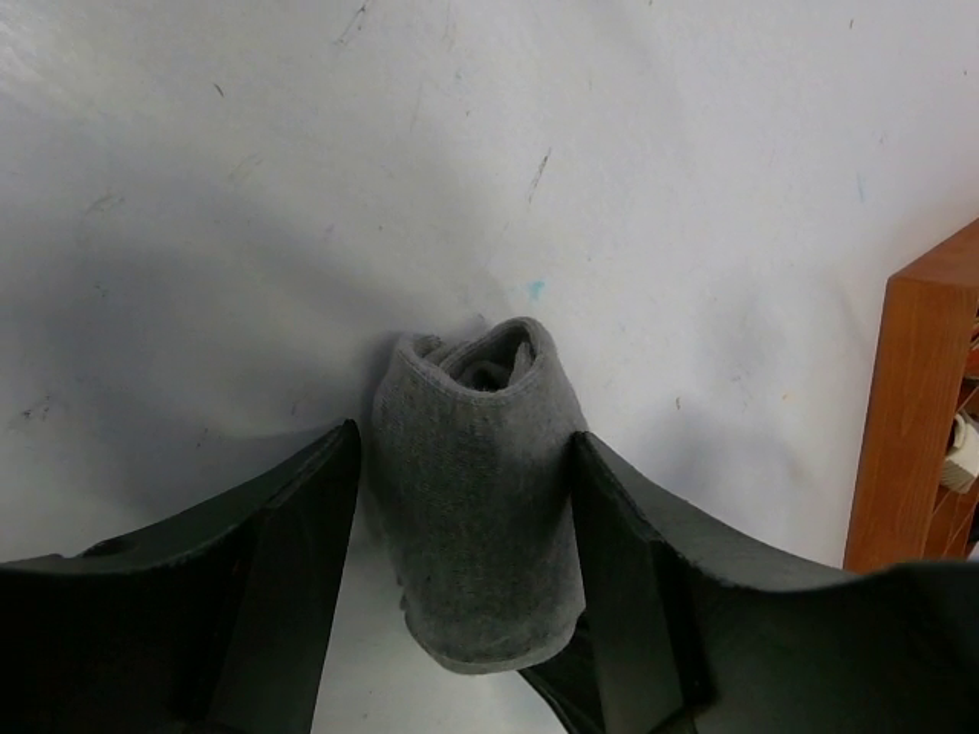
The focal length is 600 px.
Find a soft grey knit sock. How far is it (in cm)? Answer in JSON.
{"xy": [478, 419], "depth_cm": 13.1}
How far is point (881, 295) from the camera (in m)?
0.39
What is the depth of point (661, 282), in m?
0.22
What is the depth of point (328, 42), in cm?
12.6
